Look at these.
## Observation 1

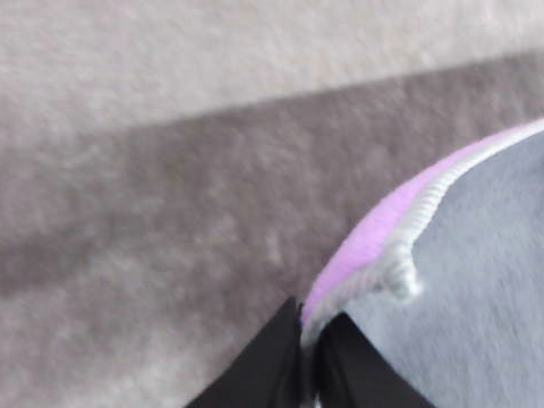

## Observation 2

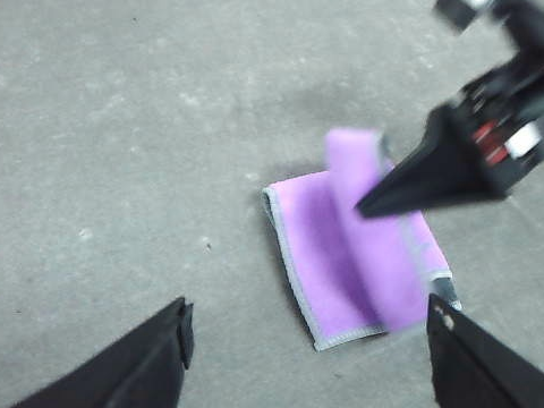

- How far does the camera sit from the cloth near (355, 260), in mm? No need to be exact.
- The camera is separated from the cloth near (355, 260) by 344 mm.
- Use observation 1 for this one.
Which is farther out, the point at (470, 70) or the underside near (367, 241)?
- Of the point at (470, 70) and the underside near (367, 241), the one with the larger depth is the point at (470, 70).
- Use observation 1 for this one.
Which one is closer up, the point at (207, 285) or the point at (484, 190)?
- Between the point at (207, 285) and the point at (484, 190), the one closer to the camera is the point at (207, 285).
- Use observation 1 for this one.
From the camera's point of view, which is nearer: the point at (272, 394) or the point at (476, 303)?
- Weighing the point at (272, 394) against the point at (476, 303) for camera distance, the nearer is the point at (272, 394).
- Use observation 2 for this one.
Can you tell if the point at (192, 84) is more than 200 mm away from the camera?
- yes
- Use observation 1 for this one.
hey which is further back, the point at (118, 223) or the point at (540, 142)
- For the point at (118, 223) versus the point at (540, 142), the deeper object is the point at (540, 142).
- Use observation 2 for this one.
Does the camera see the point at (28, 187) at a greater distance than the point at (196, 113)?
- no
